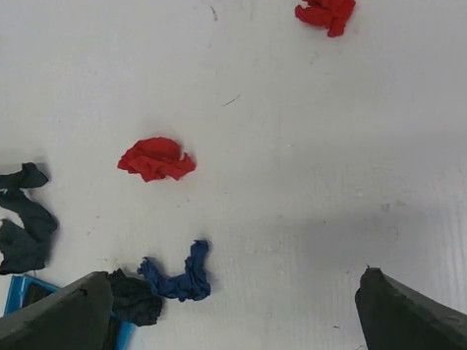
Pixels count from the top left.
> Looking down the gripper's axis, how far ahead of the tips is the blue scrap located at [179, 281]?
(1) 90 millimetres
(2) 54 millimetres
1
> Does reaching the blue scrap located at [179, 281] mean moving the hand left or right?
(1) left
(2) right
1
